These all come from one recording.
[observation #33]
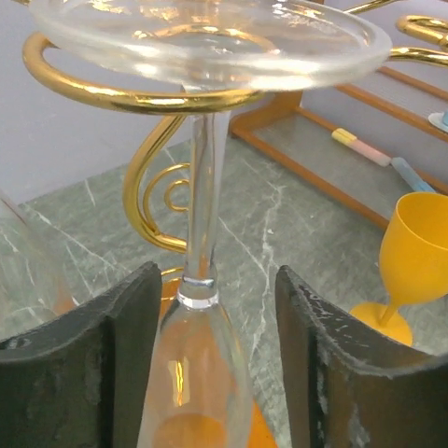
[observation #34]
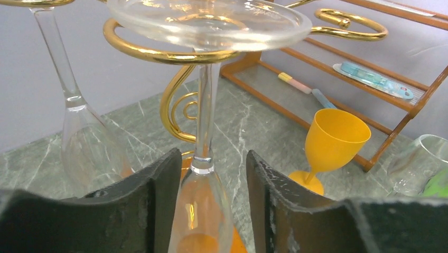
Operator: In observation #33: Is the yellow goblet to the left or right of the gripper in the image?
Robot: right
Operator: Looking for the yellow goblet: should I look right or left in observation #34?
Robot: right
